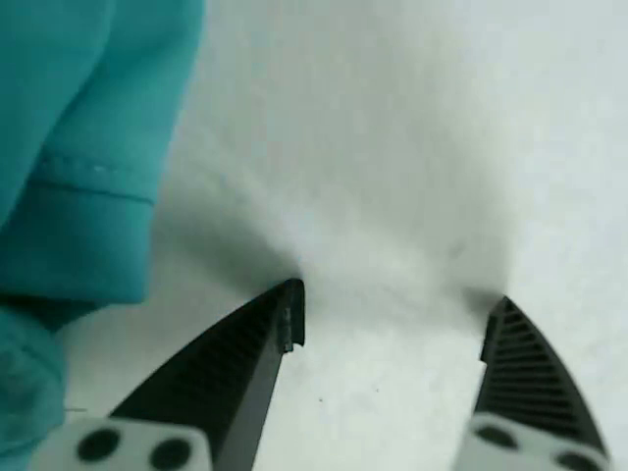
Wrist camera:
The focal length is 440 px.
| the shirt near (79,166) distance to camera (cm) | 9.1 |
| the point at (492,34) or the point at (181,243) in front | point at (492,34) |
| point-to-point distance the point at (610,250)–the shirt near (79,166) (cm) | 13.0 |
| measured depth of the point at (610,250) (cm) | 11.7 |
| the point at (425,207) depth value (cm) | 11.3 |
